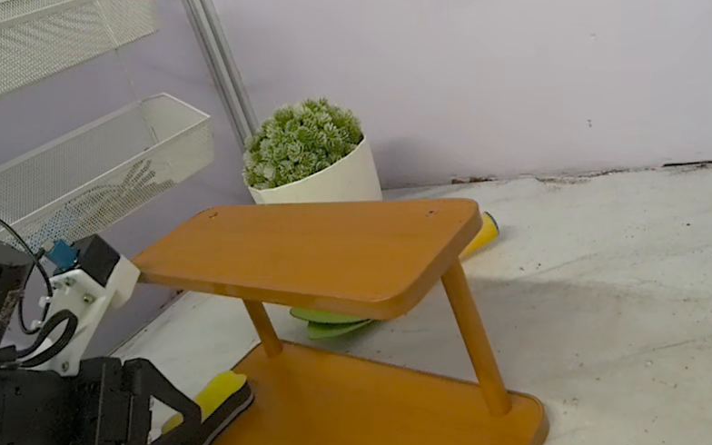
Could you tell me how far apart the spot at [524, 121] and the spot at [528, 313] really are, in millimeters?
259 millimeters.

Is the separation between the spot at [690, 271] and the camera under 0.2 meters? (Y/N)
N.

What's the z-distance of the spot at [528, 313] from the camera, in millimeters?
503 millimeters.

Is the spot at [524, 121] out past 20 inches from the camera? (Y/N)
Y.

